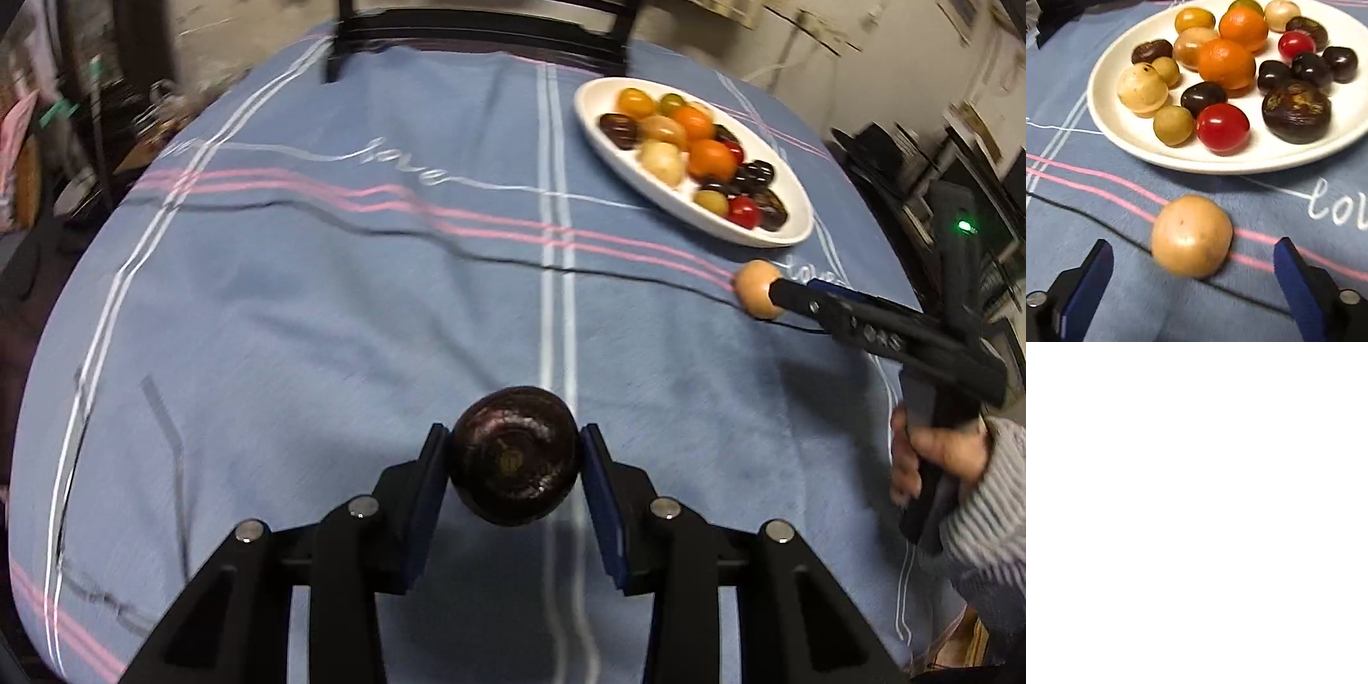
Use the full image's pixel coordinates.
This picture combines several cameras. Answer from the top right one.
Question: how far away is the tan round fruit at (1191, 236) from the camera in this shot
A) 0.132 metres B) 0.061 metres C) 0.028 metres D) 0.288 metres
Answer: A) 0.132 metres

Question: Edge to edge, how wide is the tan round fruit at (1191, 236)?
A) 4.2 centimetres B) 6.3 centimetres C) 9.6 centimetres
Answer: A) 4.2 centimetres

